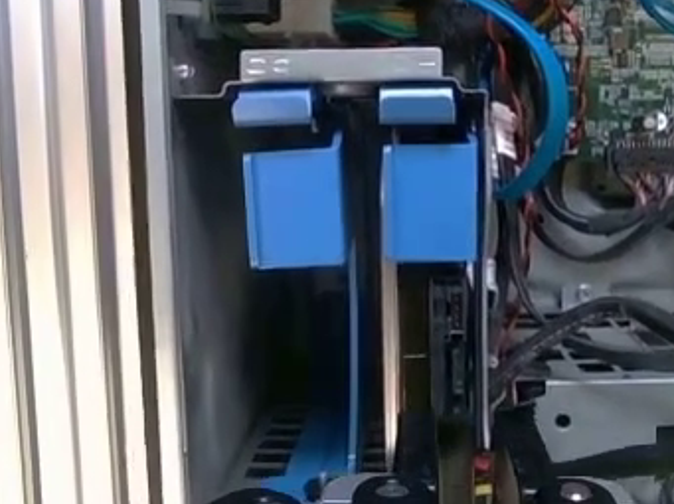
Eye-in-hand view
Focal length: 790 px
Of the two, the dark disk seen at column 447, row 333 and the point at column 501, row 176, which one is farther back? The point at column 501, row 176.
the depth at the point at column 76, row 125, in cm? 32.7 cm.
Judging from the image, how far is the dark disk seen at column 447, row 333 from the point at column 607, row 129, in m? 0.157 m.
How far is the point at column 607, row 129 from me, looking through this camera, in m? 0.298 m.
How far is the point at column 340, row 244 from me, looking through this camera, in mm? 176 mm.
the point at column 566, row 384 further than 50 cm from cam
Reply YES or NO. NO.
